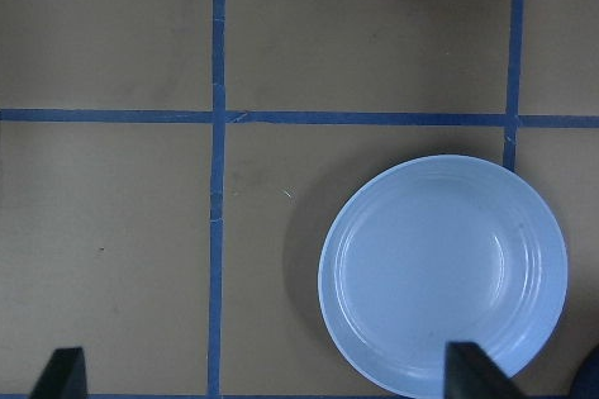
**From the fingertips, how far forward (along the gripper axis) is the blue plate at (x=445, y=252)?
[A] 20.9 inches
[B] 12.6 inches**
B

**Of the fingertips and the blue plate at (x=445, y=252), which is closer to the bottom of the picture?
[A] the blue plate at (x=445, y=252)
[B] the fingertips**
B

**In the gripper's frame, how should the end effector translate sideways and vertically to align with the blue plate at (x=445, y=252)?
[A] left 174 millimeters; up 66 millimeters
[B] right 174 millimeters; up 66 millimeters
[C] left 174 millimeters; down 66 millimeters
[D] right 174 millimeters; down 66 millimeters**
D

